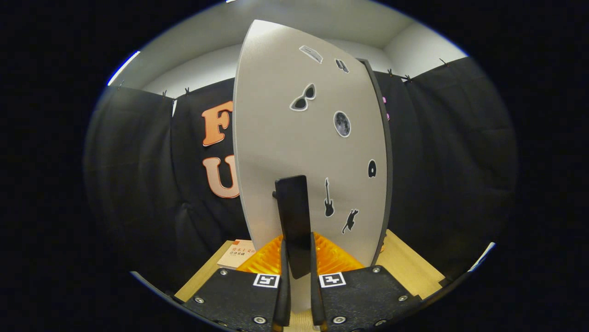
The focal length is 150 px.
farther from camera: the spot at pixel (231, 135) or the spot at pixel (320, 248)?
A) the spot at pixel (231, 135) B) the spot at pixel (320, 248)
A) the spot at pixel (231, 135)

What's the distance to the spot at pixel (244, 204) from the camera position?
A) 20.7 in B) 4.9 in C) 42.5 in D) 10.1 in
B) 4.9 in

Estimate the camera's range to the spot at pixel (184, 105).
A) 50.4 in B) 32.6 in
B) 32.6 in

